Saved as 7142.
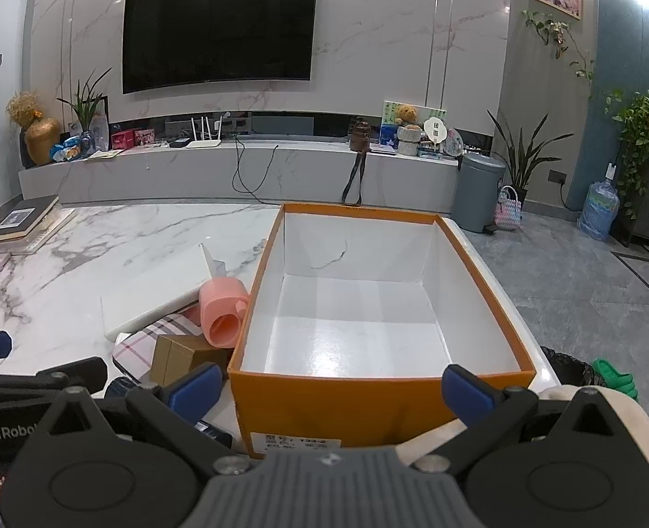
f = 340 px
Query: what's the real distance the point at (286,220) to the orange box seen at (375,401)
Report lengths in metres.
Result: That's roughly 0.31 m.
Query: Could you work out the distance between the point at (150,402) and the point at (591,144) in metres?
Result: About 2.83 m, straight-line.
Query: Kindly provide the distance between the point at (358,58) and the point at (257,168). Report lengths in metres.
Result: I get 0.88 m.
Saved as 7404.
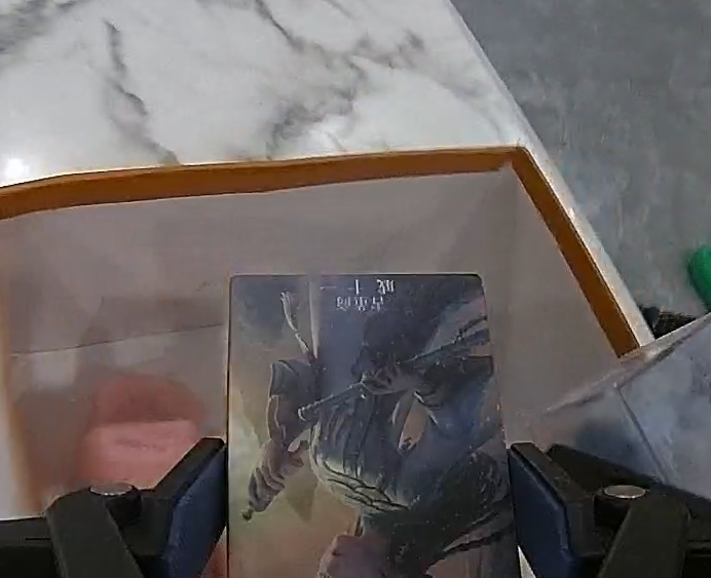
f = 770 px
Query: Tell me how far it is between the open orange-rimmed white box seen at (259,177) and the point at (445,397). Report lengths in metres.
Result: They're about 0.13 m apart.
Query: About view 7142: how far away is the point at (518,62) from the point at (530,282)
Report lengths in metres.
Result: Just about 1.45 m.
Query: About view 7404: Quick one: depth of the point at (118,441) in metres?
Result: About 0.26 m from the camera.
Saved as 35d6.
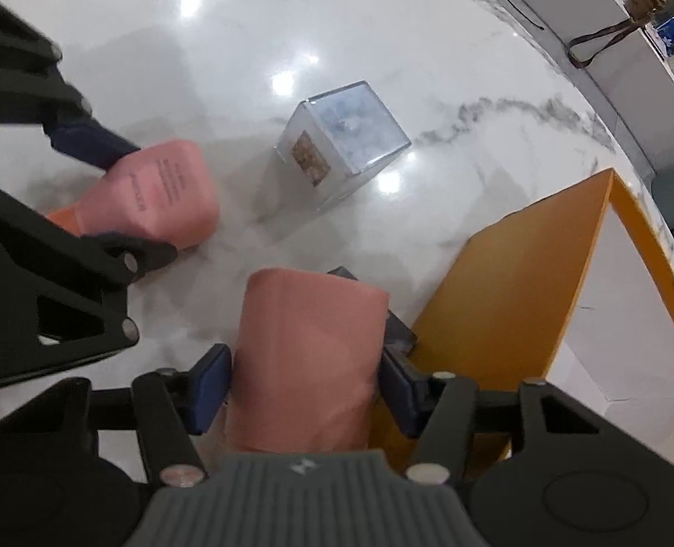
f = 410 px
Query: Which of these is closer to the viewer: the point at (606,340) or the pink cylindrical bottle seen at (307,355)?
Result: The pink cylindrical bottle seen at (307,355) is closer.
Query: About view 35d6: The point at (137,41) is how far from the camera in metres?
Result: The camera is 0.21 m from the point at (137,41).
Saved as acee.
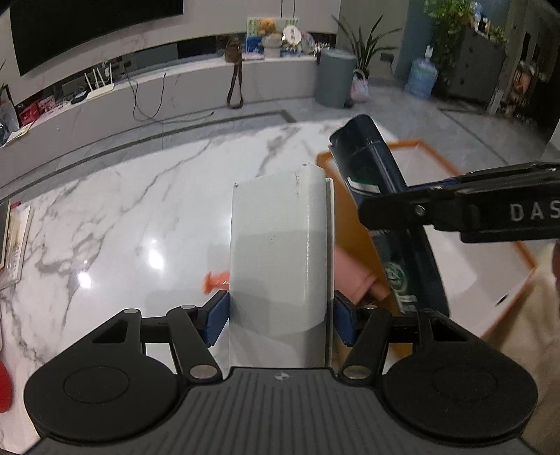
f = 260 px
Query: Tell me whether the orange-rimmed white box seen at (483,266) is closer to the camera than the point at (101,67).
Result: yes
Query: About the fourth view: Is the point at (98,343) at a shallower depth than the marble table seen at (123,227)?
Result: yes
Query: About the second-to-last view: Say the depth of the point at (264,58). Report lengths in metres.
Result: Maybe 0.24 m.
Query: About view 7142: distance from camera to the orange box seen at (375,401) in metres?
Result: Estimated at 0.21 m.
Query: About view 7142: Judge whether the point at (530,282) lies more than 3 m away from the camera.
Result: no
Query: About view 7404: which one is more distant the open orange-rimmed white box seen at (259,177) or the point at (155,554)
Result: Probably the open orange-rimmed white box seen at (259,177).
